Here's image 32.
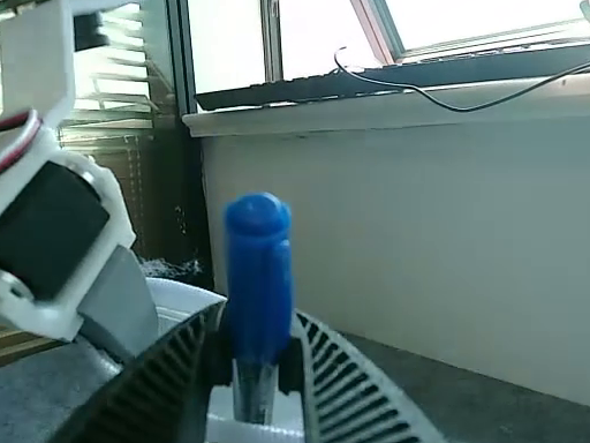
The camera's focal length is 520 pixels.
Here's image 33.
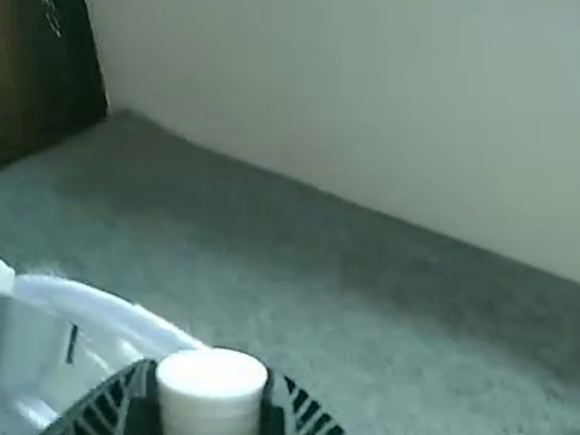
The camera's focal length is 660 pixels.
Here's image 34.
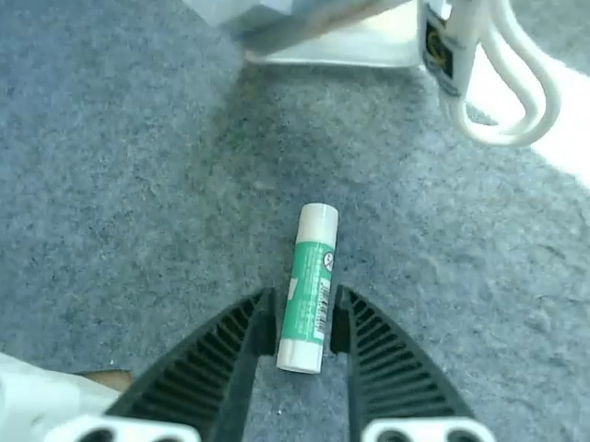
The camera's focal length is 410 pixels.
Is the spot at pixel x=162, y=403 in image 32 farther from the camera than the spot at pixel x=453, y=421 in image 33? no
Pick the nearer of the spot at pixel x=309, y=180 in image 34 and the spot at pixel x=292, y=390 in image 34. the spot at pixel x=292, y=390 in image 34
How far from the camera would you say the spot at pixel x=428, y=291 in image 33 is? about 509 millimetres
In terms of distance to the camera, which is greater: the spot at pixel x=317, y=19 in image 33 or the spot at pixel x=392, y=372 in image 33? the spot at pixel x=317, y=19 in image 33
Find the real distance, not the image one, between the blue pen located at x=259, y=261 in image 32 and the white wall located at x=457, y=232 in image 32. about 423 millimetres
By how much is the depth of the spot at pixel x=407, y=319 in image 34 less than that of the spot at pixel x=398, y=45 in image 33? 328 millimetres
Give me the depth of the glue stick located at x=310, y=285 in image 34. about 193 millimetres
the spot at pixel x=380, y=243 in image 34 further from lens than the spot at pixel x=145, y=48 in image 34 no
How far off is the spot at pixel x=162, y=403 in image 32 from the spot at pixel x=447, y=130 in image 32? about 442 millimetres
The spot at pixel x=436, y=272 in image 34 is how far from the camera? about 201 millimetres
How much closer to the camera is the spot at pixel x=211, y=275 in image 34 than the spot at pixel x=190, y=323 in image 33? 256 millimetres
